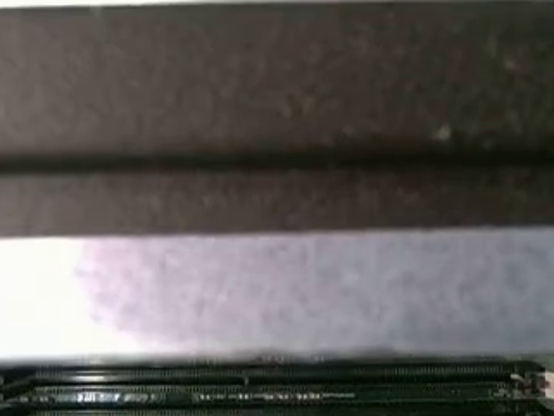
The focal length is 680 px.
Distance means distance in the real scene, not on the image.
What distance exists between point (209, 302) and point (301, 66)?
13mm

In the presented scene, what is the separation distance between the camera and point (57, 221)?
37 millimetres

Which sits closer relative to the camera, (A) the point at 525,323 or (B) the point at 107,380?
(A) the point at 525,323

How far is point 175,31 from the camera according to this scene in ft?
0.117

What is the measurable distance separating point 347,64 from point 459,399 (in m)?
0.158

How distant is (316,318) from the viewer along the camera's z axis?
35mm

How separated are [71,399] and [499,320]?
17.3cm

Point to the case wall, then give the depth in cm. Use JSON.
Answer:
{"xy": [366, 95], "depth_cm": 3.4}

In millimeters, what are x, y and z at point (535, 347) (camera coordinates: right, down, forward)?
(13, 7, 34)

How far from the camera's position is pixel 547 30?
1.30 inches

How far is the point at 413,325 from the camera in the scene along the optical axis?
0.034m

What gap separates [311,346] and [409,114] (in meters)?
0.013

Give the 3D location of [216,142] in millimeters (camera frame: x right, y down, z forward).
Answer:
(-3, -3, 35)

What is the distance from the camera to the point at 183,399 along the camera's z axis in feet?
0.604

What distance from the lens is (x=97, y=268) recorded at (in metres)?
0.037

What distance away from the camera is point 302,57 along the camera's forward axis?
3.5 cm

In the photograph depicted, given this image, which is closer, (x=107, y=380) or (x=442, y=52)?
(x=442, y=52)
